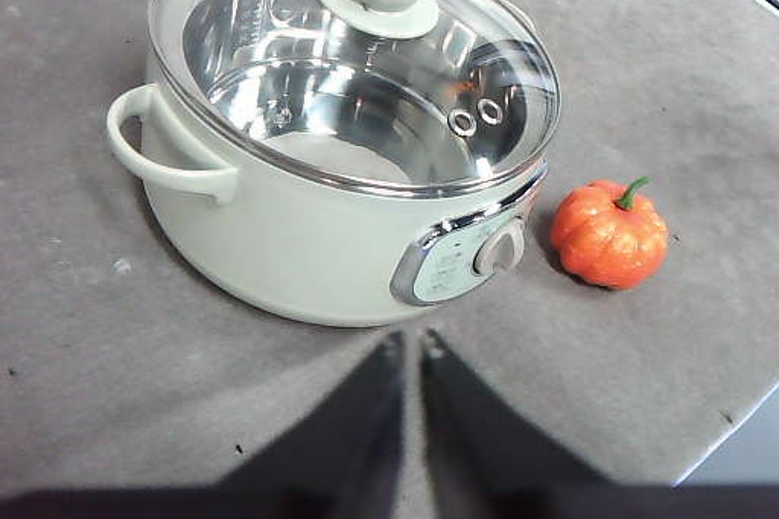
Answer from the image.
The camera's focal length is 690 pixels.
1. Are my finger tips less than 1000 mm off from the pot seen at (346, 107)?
yes
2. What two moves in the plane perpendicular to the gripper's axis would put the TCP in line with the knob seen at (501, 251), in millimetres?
It's 51 mm to the right and 88 mm down in the gripper's frame.
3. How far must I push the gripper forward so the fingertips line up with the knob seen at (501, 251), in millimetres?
251 mm from the fingertips.
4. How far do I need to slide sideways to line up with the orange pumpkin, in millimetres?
About 135 mm to the right, I think.
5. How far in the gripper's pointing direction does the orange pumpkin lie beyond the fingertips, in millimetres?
326 mm or so.
